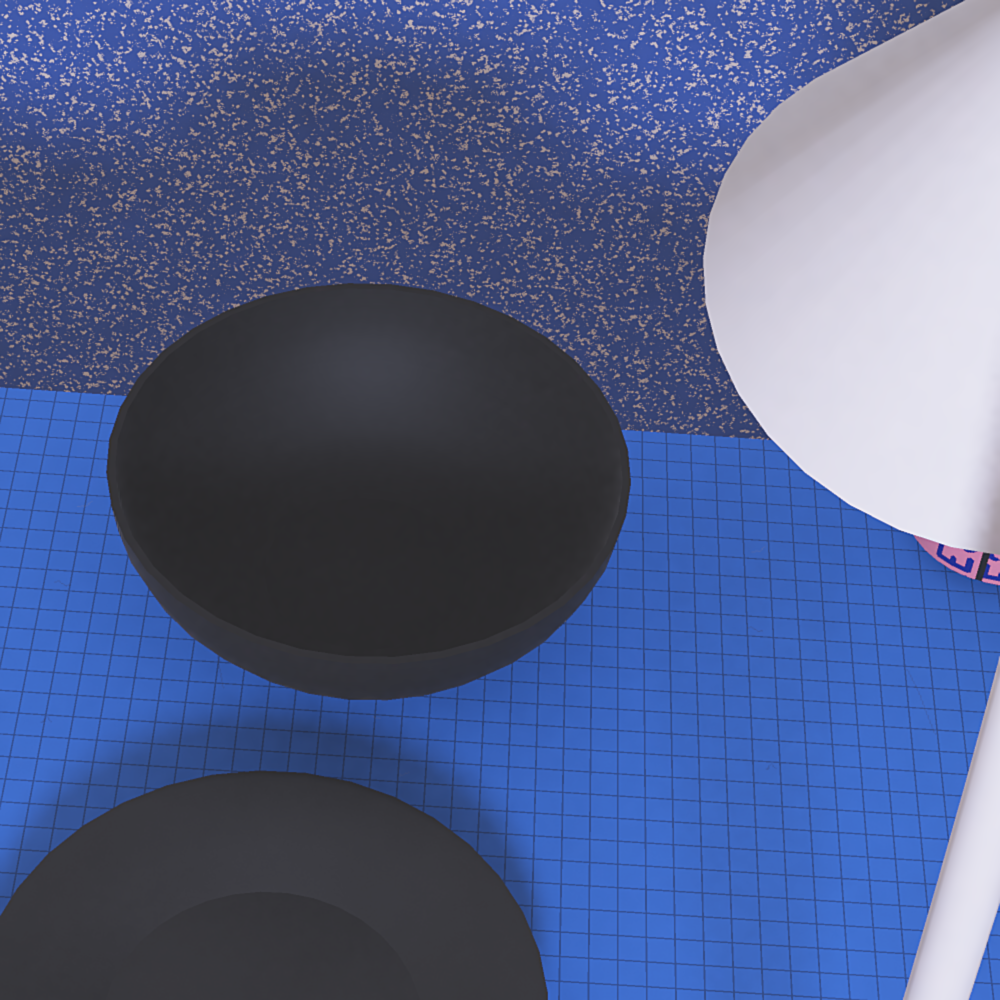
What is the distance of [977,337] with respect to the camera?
0.515 meters

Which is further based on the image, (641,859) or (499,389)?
(499,389)

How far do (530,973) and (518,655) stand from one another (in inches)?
4.43

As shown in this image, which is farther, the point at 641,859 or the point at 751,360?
the point at 641,859

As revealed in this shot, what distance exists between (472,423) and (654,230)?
1.441 feet

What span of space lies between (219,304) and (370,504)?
19.44 inches

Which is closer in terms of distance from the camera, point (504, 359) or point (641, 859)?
point (641, 859)

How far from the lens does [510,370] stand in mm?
994

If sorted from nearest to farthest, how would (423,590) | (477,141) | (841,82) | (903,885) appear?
(841,82) → (903,885) → (423,590) → (477,141)

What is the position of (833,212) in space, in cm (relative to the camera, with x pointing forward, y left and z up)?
(53.1, -6.7, 5.8)

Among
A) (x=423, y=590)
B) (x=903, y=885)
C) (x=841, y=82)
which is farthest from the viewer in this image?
(x=423, y=590)

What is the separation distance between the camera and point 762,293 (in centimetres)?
55.0

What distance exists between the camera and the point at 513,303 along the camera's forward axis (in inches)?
57.49

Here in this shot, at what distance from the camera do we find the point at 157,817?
2.886 ft

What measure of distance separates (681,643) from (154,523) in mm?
196

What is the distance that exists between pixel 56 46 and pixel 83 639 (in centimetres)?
48.6

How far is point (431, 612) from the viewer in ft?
3.163

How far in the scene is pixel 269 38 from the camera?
4.371 feet

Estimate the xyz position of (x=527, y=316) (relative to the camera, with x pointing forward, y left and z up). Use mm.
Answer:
(1467, -15, 102)

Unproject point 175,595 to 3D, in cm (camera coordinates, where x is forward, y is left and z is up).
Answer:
(88.4, 10.8, -3.2)

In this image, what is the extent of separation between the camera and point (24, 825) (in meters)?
0.894

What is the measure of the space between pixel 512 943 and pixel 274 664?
0.121 meters

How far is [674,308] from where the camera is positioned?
1.459 metres
